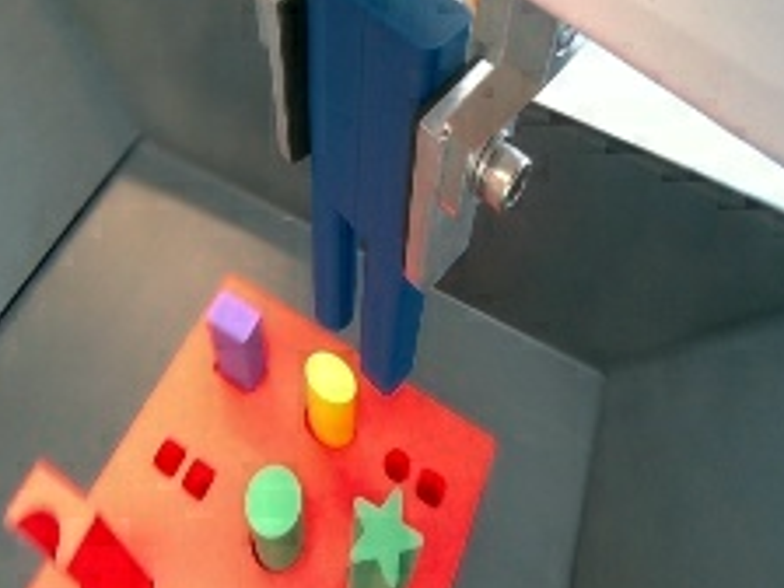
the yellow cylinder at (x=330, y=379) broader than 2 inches nope
